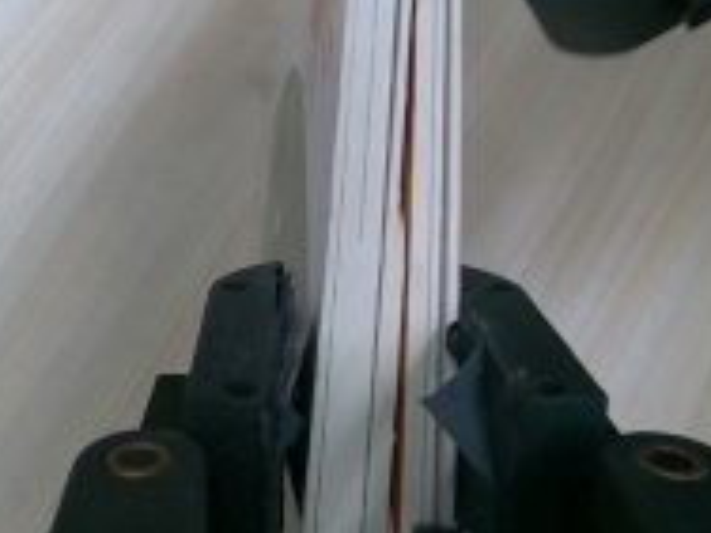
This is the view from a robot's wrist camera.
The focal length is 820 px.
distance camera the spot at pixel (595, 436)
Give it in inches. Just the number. 3.0
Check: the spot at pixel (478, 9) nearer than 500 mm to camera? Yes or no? Yes
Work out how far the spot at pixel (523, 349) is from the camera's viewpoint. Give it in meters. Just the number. 0.084
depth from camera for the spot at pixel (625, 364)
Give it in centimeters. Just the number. 23.2
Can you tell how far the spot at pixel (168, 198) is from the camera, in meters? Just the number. 0.214
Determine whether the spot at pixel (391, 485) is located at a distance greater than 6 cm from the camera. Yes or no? Yes
